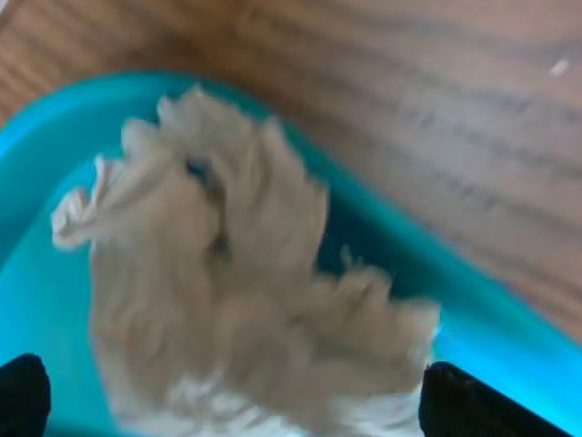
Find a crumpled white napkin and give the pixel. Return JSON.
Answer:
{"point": [235, 288]}
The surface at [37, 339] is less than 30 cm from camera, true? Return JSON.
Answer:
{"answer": true}
